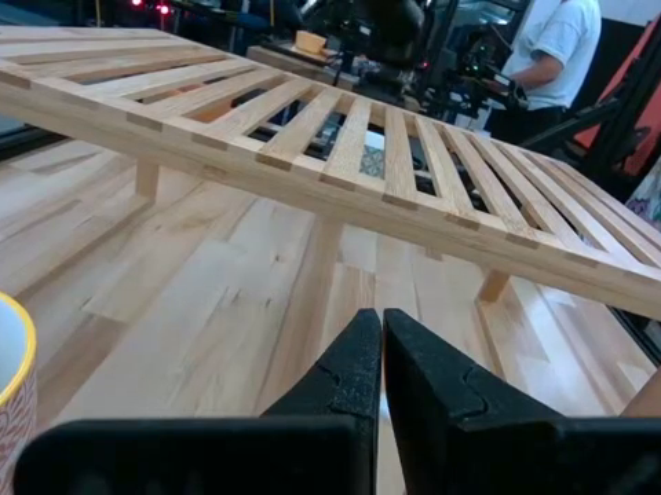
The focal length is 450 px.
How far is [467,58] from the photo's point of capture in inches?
85.67

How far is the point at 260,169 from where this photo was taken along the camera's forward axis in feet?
0.630

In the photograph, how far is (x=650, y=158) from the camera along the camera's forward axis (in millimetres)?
3299

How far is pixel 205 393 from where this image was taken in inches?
11.48

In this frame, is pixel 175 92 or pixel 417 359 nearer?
pixel 417 359

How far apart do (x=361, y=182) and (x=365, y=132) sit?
0.298 feet

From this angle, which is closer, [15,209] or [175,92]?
[175,92]

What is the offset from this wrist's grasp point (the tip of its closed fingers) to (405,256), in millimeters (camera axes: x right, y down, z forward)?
(82, -9, 448)

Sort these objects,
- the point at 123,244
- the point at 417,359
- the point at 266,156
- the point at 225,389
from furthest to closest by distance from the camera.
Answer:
1. the point at 123,244
2. the point at 225,389
3. the point at 266,156
4. the point at 417,359

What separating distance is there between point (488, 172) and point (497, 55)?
7.192ft

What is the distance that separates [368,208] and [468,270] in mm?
414

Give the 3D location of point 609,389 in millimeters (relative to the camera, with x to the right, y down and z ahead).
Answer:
(269, 137, 418)

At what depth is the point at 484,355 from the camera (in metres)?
0.413

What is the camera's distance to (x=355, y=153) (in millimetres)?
229

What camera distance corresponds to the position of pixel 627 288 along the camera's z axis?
0.199 metres

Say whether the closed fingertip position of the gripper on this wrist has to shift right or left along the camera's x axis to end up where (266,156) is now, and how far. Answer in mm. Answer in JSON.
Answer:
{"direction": "left", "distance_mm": 39}

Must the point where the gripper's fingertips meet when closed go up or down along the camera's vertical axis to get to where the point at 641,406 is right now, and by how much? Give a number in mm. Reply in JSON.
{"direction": "down", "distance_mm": 65}

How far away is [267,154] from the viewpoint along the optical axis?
190 mm

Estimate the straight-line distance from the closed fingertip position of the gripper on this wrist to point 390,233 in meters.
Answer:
0.092

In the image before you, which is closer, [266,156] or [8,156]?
[266,156]

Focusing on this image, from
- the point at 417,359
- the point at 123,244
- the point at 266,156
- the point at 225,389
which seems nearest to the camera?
the point at 417,359

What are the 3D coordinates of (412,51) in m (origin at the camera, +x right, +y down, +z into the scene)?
(0.113, -0.269, 0.608)

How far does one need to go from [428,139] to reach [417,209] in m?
0.135

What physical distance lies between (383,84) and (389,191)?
1.554ft

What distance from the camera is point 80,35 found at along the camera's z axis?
292mm

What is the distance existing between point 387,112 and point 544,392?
0.915ft

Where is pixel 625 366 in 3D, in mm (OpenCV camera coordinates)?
(315, 127, 463)
